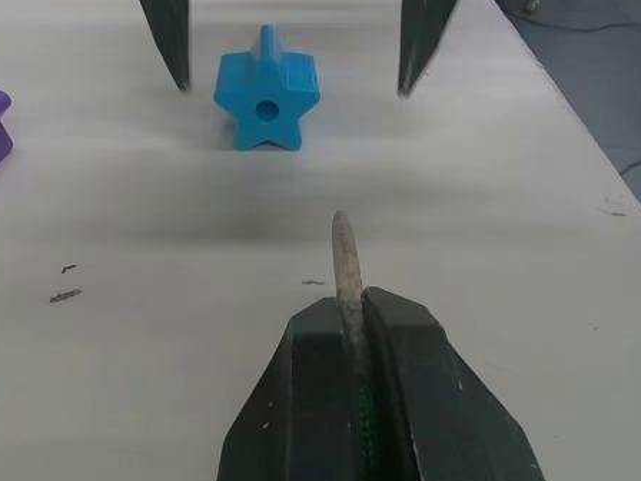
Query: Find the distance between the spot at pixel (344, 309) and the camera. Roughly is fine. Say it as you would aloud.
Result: Ten centimetres
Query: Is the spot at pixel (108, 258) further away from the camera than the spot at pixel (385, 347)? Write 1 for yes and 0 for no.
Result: 1
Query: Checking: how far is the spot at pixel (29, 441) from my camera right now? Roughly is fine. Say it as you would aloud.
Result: Eleven centimetres
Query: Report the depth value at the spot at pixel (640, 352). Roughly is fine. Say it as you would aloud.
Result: Thirteen centimetres
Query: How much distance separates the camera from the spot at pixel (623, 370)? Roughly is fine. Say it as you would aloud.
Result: Thirteen centimetres
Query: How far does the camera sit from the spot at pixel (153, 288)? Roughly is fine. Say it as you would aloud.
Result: Fourteen centimetres
